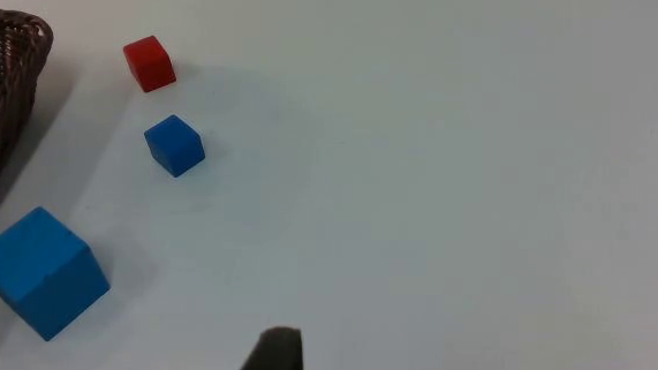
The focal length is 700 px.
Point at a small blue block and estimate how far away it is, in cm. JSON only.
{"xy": [174, 143], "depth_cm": 50.3}
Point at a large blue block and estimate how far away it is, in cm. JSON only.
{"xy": [42, 271], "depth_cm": 40.7}
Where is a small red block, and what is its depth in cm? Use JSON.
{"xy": [148, 62], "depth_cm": 56.0}
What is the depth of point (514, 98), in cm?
56.5
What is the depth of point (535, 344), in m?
0.42
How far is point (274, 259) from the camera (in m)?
0.47
